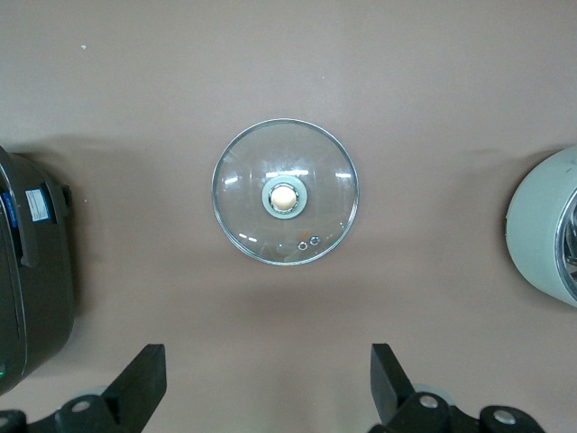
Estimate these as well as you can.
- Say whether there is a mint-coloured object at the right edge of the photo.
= Yes, a pale mint-coloured object is partly in view at the right edge.
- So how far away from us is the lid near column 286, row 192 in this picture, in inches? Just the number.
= 20.7
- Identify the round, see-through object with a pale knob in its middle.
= It is a clear lid, like one for a pot or pan.
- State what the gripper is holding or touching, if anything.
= The gripper isn't holding anything; its jaws are open and empty.
